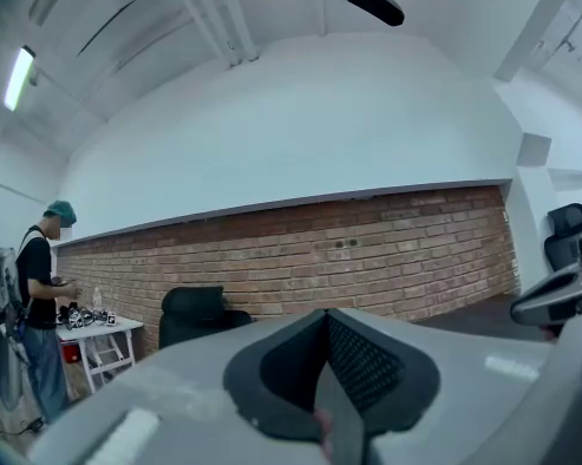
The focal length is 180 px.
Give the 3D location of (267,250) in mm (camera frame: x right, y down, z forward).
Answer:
(-124, 96, 939)

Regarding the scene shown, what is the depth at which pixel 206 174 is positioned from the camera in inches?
37.65

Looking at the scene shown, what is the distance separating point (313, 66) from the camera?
94.7 centimetres

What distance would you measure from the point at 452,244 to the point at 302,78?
1.381 metres

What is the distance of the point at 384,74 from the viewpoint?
81.4cm

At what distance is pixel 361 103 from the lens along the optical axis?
2.663 feet

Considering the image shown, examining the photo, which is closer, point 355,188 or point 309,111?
point 355,188

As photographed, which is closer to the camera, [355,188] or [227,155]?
[355,188]

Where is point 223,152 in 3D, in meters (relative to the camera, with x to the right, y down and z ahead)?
(-0.398, -0.450, 0.954)

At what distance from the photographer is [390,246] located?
0.795 m

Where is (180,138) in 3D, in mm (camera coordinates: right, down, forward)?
(-804, -639, 1082)

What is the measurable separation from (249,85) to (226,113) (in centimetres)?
29.2

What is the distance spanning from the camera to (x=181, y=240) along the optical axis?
3.560 feet

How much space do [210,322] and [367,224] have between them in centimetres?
91.9

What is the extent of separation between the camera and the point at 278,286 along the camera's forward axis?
89.4 cm

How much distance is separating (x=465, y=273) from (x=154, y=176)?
6.569 ft

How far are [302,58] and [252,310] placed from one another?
174.0 centimetres

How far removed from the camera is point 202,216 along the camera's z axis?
96.7cm

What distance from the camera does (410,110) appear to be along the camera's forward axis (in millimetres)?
737

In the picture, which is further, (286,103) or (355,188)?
(286,103)

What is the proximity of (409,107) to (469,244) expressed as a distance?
858mm
